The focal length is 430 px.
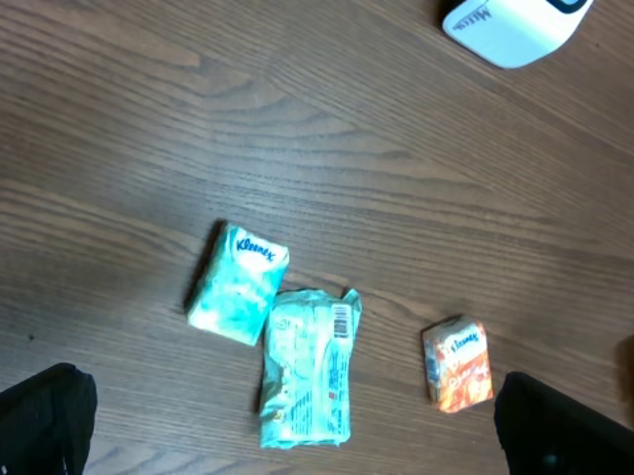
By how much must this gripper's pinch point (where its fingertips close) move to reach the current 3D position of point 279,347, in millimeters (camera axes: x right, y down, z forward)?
(-22, 48, 223)

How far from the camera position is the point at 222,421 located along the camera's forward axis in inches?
12.98

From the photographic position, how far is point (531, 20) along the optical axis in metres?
0.329

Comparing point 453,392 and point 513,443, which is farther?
point 453,392

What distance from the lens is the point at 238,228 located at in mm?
293

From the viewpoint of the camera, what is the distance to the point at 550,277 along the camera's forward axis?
450 millimetres

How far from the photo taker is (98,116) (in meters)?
0.273

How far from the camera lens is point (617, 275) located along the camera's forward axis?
49.0 centimetres

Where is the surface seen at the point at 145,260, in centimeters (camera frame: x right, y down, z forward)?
(-12.1, 1.6, 29.5)

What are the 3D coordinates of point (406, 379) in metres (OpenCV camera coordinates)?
(0.080, 0.129, 0.394)

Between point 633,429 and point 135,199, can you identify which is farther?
point 633,429

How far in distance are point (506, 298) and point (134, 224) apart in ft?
1.144

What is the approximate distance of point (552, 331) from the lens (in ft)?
1.510

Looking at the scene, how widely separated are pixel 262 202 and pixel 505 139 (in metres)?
0.241

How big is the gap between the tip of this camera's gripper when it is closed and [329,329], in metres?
0.234

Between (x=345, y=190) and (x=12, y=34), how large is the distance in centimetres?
24.8

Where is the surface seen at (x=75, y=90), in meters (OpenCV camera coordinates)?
(-0.156, -0.095, 0.266)

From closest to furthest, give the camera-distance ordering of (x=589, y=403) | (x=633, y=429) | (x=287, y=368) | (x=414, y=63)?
(x=287, y=368) < (x=414, y=63) < (x=589, y=403) < (x=633, y=429)

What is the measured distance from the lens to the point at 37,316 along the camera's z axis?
0.271 metres

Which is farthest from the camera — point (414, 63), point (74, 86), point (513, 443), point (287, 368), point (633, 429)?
point (633, 429)

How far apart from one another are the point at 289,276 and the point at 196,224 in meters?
0.084

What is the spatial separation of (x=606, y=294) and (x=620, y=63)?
0.799 ft

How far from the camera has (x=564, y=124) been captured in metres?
0.435

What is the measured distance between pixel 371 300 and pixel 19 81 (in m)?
0.300

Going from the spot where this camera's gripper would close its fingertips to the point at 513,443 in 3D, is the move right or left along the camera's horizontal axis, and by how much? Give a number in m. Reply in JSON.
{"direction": "right", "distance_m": 0.048}

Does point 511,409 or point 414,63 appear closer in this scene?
point 511,409

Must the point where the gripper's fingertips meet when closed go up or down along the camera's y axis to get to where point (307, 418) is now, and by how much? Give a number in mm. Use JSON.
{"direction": "down", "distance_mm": 103}
